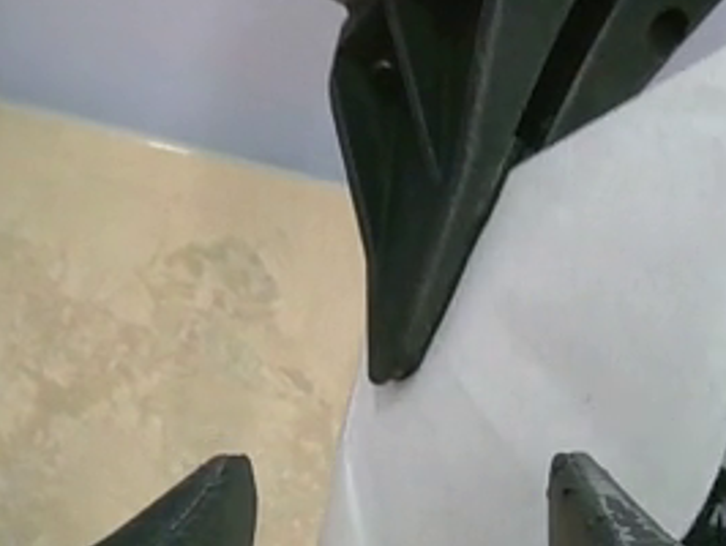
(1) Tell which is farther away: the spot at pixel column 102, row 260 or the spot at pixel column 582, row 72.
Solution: the spot at pixel column 102, row 260
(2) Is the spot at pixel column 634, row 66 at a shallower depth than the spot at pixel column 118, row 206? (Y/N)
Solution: Y
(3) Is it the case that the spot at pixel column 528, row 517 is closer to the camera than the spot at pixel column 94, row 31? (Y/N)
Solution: Y
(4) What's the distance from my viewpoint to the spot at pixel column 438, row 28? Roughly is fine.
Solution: 8 inches
